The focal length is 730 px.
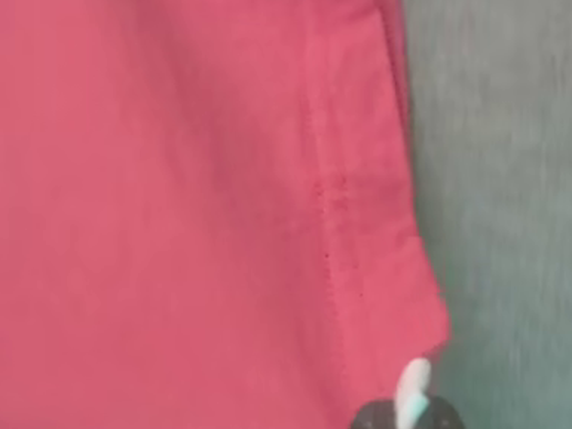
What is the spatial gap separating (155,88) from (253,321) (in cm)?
6.5

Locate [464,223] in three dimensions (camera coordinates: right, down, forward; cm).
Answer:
(4.0, 0.2, 16.3)

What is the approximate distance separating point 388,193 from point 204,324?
0.052 meters

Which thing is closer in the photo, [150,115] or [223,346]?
[223,346]

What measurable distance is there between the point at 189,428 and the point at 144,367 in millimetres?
19

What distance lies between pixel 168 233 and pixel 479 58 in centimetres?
8.4

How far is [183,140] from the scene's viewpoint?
189mm

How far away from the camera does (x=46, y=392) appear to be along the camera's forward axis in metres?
0.186

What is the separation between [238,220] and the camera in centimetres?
17.8

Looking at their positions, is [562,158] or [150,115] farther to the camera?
[150,115]

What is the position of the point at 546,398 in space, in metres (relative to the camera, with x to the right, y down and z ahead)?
(0.054, 0.038, 0.145)

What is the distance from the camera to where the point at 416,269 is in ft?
0.518

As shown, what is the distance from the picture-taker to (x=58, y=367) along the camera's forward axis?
187mm

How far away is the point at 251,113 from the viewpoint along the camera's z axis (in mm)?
188

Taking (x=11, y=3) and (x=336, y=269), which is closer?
(x=336, y=269)

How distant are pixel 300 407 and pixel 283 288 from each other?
2.8 centimetres

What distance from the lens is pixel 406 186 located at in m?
0.166

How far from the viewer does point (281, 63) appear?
19.0 centimetres

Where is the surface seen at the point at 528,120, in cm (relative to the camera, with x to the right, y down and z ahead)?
(5.4, -2.1, 16.6)

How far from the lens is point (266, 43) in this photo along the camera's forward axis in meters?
0.193

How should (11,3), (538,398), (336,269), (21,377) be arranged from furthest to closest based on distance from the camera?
(11,3) > (21,377) > (336,269) > (538,398)

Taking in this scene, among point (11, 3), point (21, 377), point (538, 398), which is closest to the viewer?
point (538, 398)
